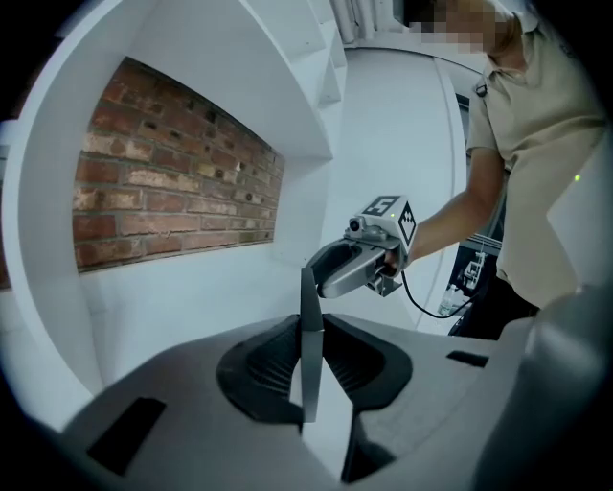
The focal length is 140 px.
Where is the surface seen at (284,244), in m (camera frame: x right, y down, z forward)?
(-0.113, -0.007, 0.701)

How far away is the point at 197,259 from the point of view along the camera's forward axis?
1.144 ft

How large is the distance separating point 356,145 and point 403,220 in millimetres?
589

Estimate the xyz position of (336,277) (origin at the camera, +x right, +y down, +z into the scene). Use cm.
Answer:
(3.3, 3.7, 16.2)

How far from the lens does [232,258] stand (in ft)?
1.513

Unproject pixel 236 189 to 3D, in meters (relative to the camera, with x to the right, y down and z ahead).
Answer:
(-0.286, -0.223, 0.520)

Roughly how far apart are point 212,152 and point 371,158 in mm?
654

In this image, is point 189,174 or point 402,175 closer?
point 189,174

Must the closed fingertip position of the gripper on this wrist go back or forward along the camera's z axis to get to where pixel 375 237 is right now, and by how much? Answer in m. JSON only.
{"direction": "forward", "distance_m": 0.091}

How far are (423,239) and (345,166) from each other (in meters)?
0.498

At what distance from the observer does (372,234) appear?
0.670 feet

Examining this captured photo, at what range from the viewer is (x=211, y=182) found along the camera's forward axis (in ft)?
1.349

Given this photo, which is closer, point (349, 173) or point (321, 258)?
point (321, 258)

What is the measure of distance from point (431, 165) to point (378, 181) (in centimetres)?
38.1

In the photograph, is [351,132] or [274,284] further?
[351,132]

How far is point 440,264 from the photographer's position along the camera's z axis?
0.704m

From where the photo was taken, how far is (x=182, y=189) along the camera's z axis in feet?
1.069

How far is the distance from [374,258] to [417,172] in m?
0.751

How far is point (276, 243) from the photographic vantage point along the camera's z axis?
2.346 ft

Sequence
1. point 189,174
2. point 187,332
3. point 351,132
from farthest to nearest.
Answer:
point 351,132
point 189,174
point 187,332

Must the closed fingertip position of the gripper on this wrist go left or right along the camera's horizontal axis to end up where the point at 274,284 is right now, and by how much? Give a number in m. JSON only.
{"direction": "left", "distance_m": 0.114}

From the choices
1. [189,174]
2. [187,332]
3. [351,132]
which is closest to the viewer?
[187,332]

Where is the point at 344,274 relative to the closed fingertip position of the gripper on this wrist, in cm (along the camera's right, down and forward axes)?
(3.4, -2.0, 5.3)

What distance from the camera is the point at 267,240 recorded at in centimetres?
81.9

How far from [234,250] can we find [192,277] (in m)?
0.173

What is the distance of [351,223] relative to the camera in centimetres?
23.3

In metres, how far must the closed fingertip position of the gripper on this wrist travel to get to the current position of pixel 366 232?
0.150
